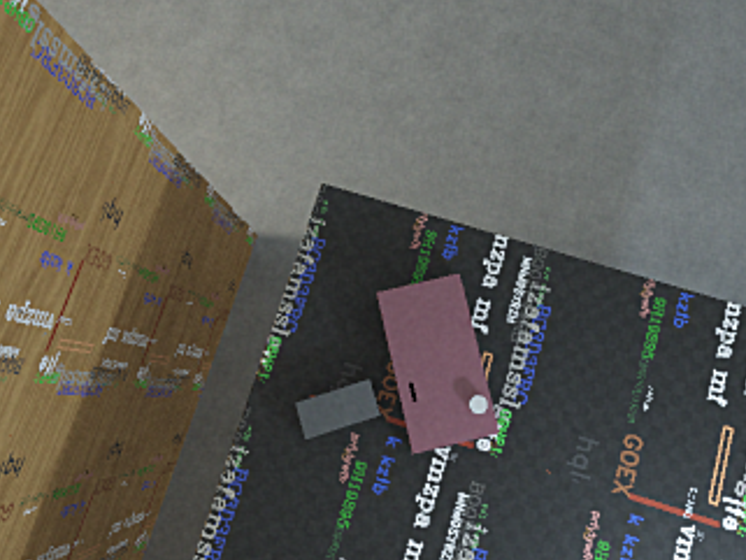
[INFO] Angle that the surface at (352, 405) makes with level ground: 0°
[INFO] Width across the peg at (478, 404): 2.3 centimetres
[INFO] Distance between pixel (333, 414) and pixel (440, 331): 18.4 centimetres
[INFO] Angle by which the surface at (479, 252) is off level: 0°
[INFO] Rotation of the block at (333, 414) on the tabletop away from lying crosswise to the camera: 17°
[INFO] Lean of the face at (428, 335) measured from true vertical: 90°
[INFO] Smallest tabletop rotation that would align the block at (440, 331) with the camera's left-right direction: 77°
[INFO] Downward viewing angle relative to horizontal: 81°
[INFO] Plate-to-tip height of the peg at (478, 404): 1.4 centimetres
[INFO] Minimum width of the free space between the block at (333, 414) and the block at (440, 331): 3.2 centimetres
